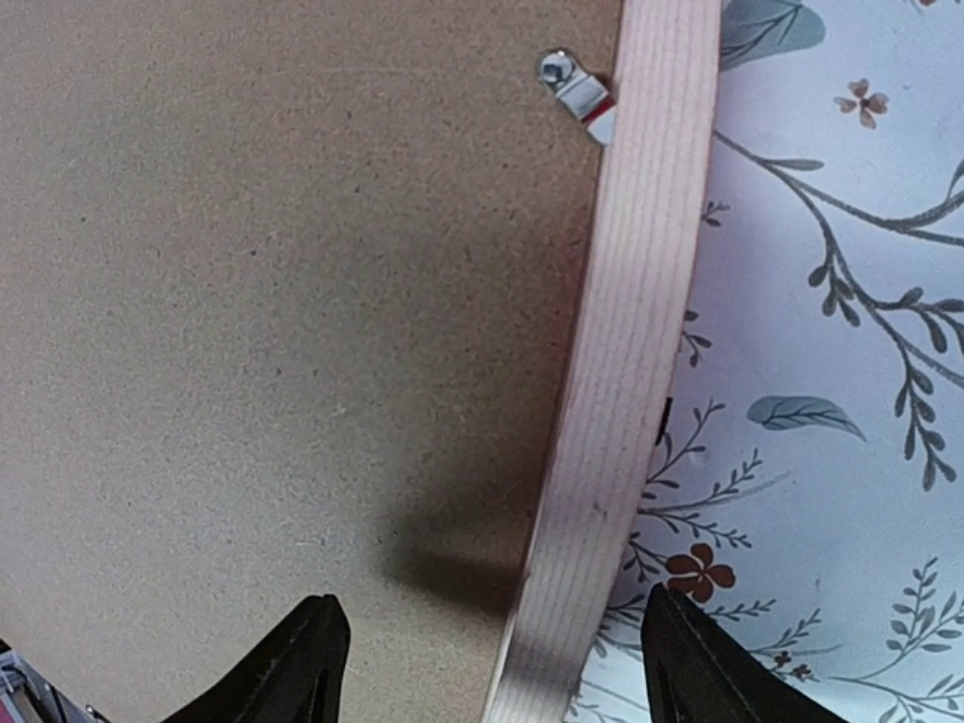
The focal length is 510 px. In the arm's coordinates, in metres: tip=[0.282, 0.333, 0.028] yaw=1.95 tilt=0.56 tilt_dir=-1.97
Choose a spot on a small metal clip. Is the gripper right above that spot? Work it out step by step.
Small metal clip: at (577, 89)
Going straight down, the gripper lands at: (508, 601)
Error right in the picture ≈ 0.015 m
Error up in the picture ≈ 0.107 m
Picture right, in the arm's axes = (cos(yaw), sin(yaw)) = (cos(1.95), sin(1.95)) = (-0.370, 0.929)
Picture up, in the arm's axes = (-sin(yaw), cos(yaw)) = (-0.929, -0.370)
Move = error right × picture right + error up × picture up = 0.015 × (-0.370, 0.929) + 0.107 × (-0.929, -0.370) = (-0.105, -0.026) m
Target = tip + move = (0.282, 0.333) + (-0.105, -0.026) = (0.177, 0.307) m
Length of the move = √((-0.105)² + (-0.026)²) = 0.108 m
Lined up (within 0.02 m)? 0.108 ≥ 0.02, so no
